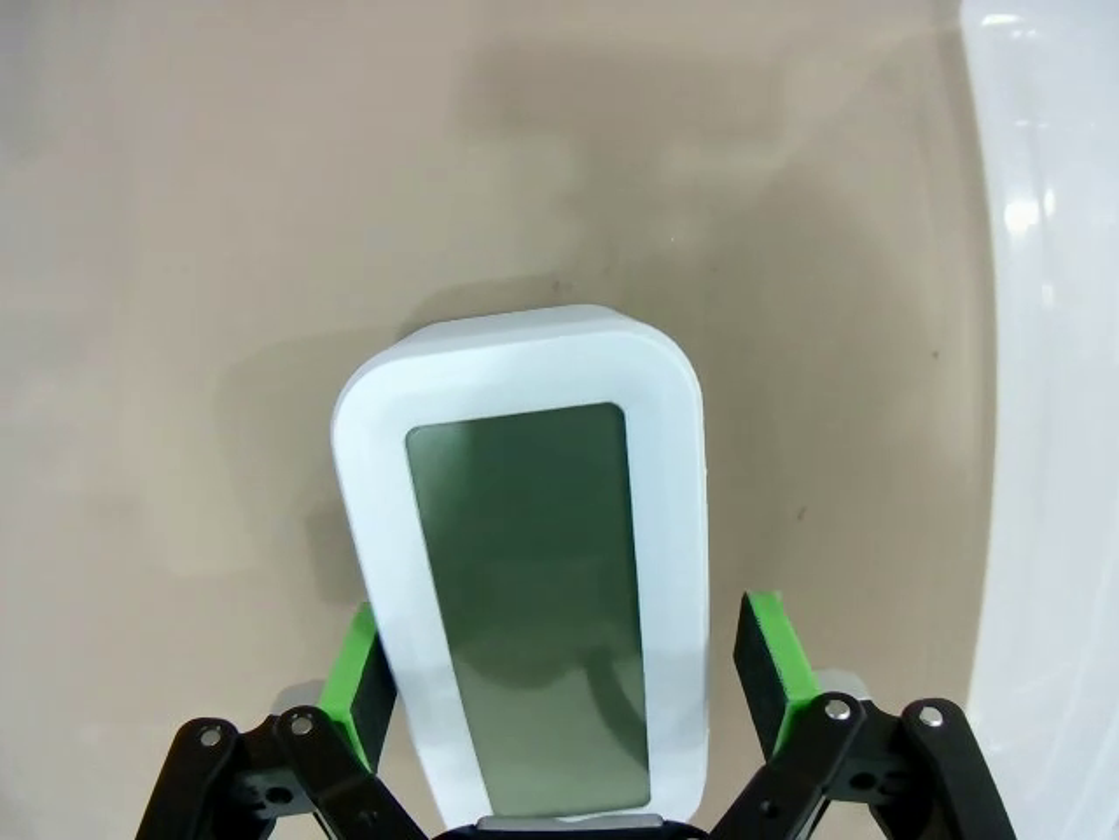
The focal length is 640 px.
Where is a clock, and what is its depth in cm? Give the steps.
Pixel: (527, 545)
Edges: (362, 570), (707, 560)
Span in pixels = sqrt((707 - 362)^2 + (570 - 560)^2) = 345 px
Physical span: about 6.9 cm
Distance from the camera = focal length * physical span / span in pixels = 640 * 6.9 / 345 = 12.8 cm
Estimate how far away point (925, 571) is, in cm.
18.1
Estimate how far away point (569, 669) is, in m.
0.13
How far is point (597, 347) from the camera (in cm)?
11.0
